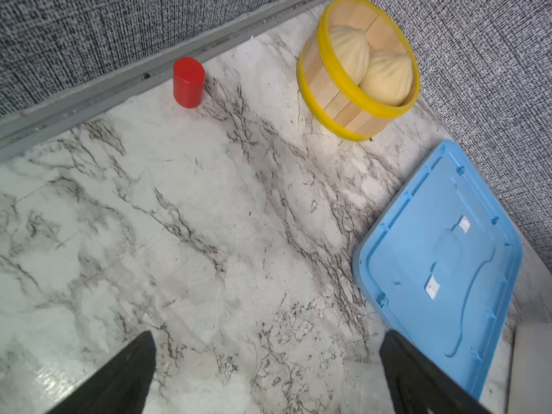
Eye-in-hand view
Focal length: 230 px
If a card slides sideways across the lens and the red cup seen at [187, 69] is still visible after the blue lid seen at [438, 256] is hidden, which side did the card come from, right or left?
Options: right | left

right

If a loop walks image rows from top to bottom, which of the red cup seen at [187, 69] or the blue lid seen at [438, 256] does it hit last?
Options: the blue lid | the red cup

the blue lid

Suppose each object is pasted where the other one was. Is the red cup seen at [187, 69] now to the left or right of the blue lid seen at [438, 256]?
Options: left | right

right

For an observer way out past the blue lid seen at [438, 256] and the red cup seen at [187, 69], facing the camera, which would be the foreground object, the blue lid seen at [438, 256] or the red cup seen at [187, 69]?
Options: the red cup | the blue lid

the blue lid

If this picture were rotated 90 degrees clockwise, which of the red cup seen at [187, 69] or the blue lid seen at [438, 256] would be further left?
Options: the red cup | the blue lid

the blue lid

